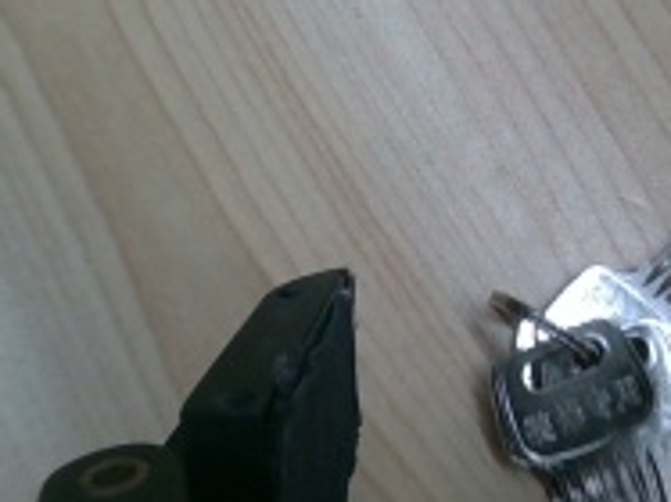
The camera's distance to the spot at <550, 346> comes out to 0.122 m.
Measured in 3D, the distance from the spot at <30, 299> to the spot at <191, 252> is 0.028 m.
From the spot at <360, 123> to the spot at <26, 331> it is 0.067 m.
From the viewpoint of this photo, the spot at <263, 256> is 0.142 m away.
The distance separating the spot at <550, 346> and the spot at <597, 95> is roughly 0.052 m.
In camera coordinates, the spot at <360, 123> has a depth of 0.146 m.
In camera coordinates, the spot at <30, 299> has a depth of 0.145 m.
